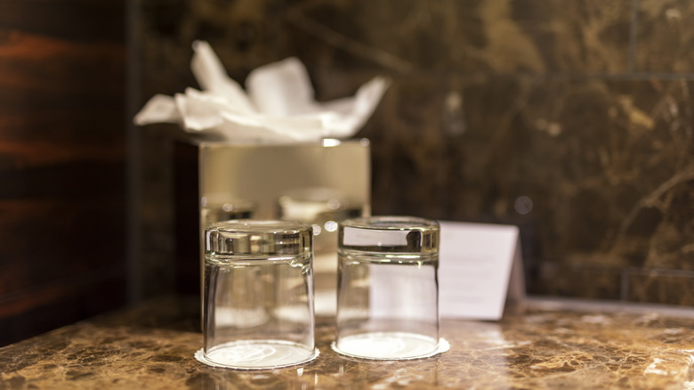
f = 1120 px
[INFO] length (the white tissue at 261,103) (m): 0.170
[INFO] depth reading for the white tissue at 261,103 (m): 0.879
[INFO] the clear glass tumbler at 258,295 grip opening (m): 0.073
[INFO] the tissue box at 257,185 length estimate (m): 0.151
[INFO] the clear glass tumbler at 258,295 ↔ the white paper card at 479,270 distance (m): 0.178
